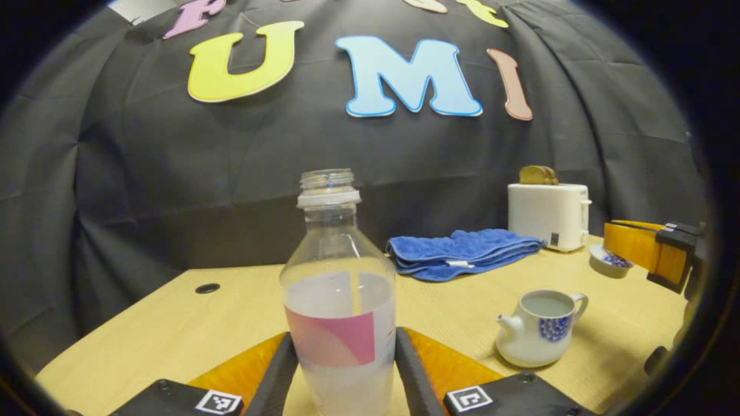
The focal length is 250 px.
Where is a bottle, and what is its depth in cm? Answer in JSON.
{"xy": [339, 274], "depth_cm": 10.3}
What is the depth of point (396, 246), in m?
0.51
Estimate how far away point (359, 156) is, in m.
0.53
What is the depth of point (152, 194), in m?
0.52
